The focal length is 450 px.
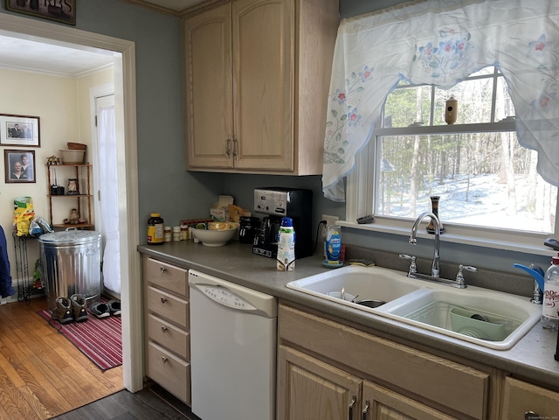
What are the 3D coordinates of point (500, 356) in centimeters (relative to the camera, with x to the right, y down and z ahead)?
(60, 40, 121)

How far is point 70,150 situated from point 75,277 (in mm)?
1258

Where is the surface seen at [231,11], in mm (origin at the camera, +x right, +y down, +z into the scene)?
(-255, -1039, 2363)

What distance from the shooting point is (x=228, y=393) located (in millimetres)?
2076

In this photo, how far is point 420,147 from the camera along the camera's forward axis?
82.3 inches

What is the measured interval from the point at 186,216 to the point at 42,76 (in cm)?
268

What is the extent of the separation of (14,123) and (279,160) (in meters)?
3.27

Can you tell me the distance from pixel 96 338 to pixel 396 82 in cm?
288

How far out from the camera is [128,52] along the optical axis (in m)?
2.47

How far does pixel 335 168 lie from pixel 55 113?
353cm

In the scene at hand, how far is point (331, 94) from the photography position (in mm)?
2156

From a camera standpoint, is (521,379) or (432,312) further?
(432,312)

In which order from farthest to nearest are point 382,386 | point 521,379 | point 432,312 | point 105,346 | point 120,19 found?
point 105,346 → point 120,19 → point 432,312 → point 382,386 → point 521,379

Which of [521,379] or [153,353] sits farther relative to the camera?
[153,353]

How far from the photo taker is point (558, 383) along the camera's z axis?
1111 mm

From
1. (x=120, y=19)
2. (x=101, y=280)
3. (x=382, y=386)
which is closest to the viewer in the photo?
(x=382, y=386)

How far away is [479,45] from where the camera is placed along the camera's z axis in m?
1.70

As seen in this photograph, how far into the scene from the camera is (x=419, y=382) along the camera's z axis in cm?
138

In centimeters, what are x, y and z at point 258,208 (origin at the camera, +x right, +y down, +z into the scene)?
(-11, -1, 240)

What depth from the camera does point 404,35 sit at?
1915 mm

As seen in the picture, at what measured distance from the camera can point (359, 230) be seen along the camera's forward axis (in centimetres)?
226

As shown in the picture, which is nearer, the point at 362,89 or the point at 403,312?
the point at 403,312

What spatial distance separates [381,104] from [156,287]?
1553mm
